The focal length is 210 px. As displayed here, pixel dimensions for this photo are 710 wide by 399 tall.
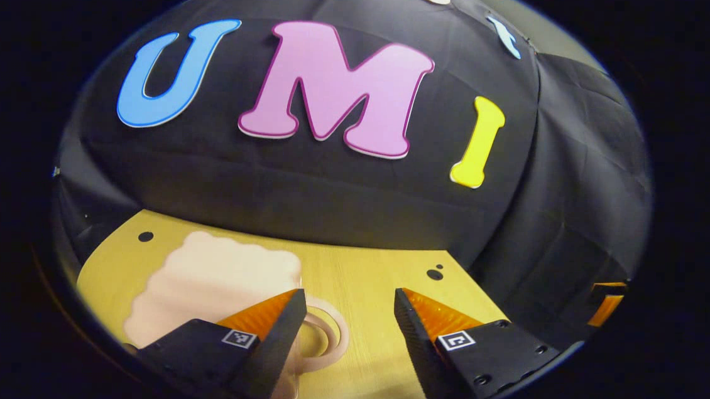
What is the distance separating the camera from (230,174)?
400 millimetres

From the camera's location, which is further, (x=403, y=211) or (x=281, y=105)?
(x=403, y=211)

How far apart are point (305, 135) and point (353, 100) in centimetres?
13.2

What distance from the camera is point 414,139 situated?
445 millimetres

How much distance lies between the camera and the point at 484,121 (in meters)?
0.454

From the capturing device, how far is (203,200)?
42.7 cm

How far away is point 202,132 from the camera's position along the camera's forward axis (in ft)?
1.066

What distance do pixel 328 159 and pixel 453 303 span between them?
57.0 cm

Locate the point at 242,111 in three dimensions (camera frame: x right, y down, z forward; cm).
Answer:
(-23.1, -20.7, 33.0)

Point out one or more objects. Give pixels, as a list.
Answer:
- pale pink suitcase (215, 291)

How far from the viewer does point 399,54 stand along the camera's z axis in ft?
1.082

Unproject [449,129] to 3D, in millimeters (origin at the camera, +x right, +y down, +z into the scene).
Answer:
(243, -205, 449)

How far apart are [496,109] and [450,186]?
32.4 cm

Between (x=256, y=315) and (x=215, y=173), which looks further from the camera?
(x=215, y=173)

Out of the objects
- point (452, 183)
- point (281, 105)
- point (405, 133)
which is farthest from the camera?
point (452, 183)

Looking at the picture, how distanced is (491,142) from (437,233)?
0.387m

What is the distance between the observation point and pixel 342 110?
0.378 m

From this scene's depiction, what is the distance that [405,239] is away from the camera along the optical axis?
62.8 centimetres
